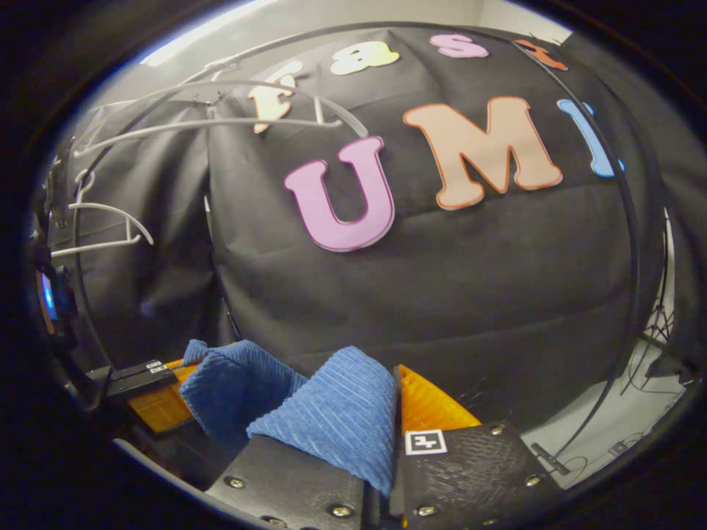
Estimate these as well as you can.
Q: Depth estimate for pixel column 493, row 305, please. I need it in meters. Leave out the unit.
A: 0.483
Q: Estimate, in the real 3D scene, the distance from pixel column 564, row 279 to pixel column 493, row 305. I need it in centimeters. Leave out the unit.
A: 21.1
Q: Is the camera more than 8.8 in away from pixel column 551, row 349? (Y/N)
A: Y
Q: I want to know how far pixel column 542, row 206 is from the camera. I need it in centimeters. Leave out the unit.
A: 40.6
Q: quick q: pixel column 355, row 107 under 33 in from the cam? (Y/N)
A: Y
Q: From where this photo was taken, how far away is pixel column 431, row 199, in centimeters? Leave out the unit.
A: 49.6
